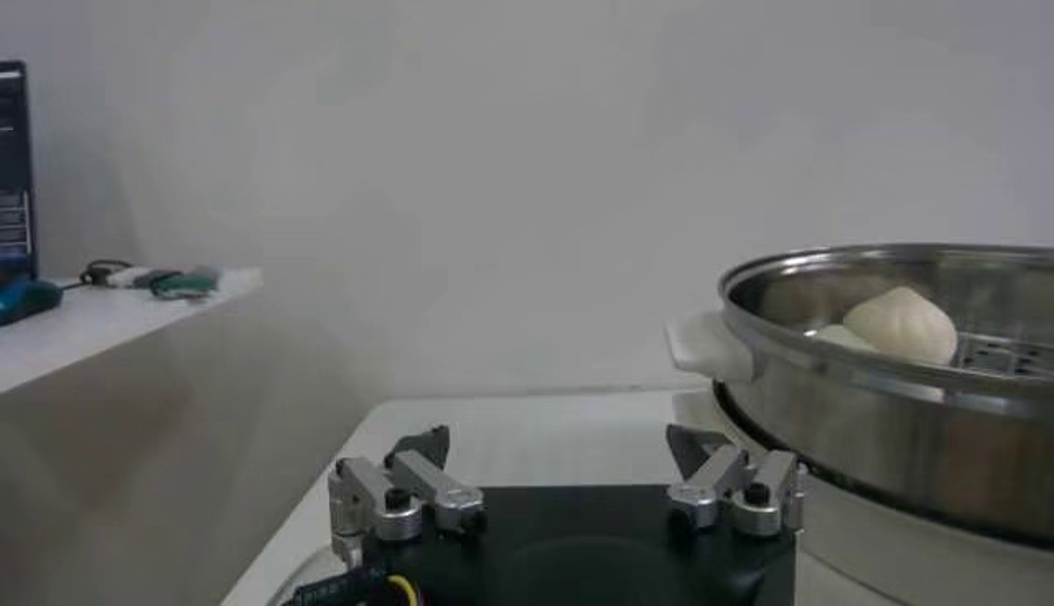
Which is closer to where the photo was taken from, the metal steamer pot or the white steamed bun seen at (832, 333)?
the metal steamer pot
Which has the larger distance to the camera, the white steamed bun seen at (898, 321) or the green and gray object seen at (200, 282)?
the green and gray object
